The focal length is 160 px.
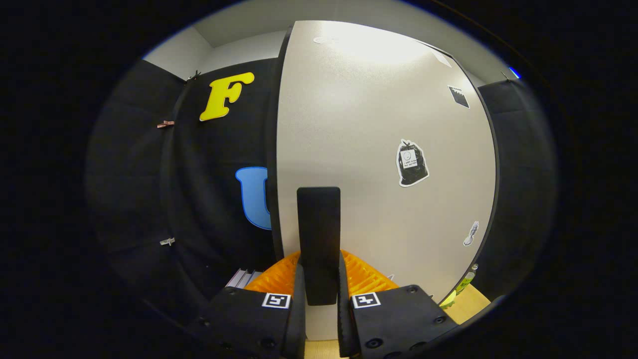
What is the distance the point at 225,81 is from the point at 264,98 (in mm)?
304

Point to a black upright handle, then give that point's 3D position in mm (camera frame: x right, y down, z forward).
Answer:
[319, 219], at (-3, 29, 120)

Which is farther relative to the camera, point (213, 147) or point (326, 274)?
point (213, 147)

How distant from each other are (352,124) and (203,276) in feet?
3.23

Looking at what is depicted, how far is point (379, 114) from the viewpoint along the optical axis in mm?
152

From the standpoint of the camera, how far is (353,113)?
15.2cm

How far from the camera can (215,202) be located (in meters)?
0.56

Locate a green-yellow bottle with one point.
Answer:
[466,283]

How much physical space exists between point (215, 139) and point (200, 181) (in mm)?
214

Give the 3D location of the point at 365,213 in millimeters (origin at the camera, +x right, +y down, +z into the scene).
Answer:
(43, 32, 161)

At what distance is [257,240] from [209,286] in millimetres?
534

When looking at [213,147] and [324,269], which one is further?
[213,147]

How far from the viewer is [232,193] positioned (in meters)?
0.57

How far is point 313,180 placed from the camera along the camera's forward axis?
0.15 meters

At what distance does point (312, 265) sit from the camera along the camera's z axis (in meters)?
0.12

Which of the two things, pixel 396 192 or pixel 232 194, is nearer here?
pixel 396 192

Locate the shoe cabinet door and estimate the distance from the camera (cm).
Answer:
[379, 130], 15.4 cm

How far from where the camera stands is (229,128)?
55.8cm

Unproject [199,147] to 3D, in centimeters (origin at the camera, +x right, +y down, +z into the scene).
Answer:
(-54.4, -19.3, 54.9)

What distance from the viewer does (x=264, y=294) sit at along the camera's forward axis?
0.221 feet
